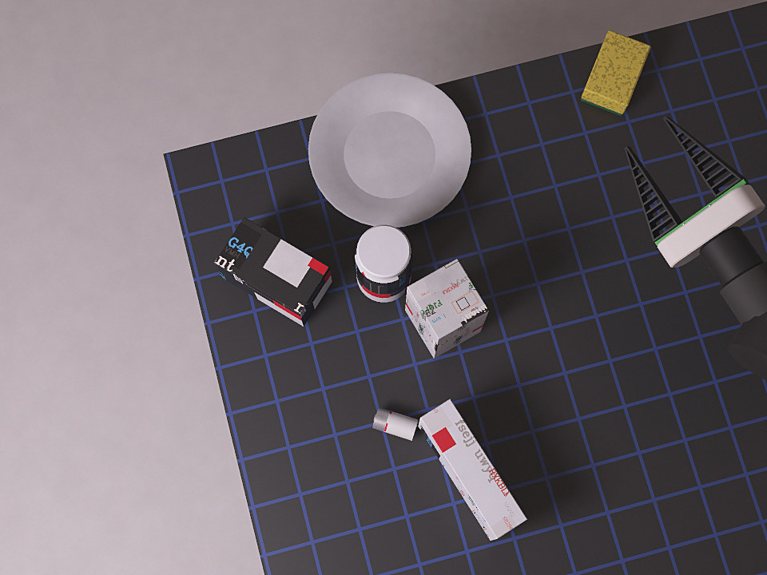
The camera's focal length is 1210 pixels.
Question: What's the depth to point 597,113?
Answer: 155 centimeters

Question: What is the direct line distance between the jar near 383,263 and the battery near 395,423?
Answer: 20 centimeters

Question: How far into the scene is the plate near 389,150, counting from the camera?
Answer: 153 centimeters

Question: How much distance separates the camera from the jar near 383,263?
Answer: 137 centimeters

